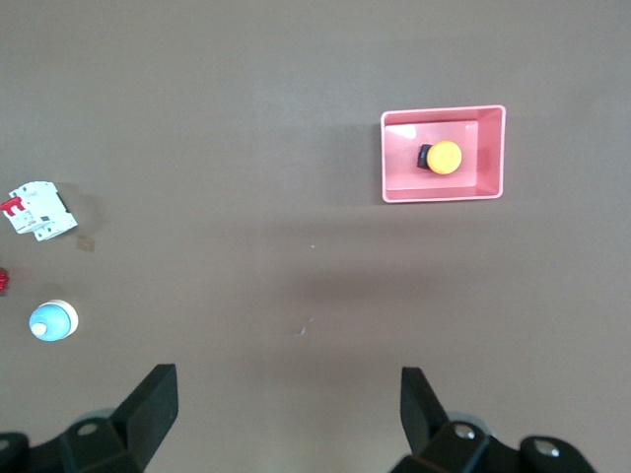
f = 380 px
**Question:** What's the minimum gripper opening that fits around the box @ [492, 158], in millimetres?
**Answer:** 154 millimetres

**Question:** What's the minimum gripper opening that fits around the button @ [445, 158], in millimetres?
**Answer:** 41 millimetres

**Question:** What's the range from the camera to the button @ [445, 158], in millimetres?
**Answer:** 447 millimetres

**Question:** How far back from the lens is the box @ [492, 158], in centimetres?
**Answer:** 47.6 centimetres

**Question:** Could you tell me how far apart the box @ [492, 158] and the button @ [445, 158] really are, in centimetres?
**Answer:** 7.5 centimetres

